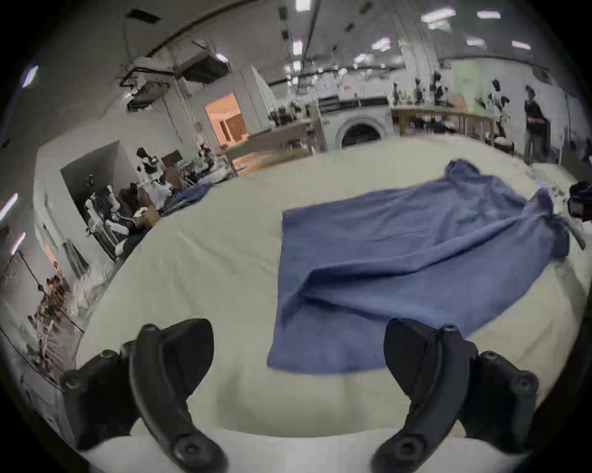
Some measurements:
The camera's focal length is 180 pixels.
Operator: Which would the camera see as farther away: the spot at pixel (228, 345) or the spot at pixel (260, 135)? Tell me briefly.
Robot: It's the spot at pixel (260, 135).
Operator: Along the viewing direction, how far away is the spot at pixel (323, 381)? I need it in mm. Tell me briefly.
Robot: Roughly 143 mm.
Operator: Give me the direct distance from the spot at pixel (196, 143) to the spot at pixel (323, 381). I need it in mm. Tell me briefly.
Robot: approx 6242 mm
Operator: Is the spot at pixel (264, 300) in front of the spot at pixel (203, 121), as seen from the camera?
Robot: Yep.
Operator: What's the camera depth reading for the spot at pixel (196, 143)? I need it in mm. Tell me briefly.
Robot: I'd estimate 4497 mm.
Operator: I'd like the distance from the camera to the spot at pixel (230, 317). I need it in mm. Tell me briefly.
Robot: The camera is 234 mm from the spot at pixel (230, 317).
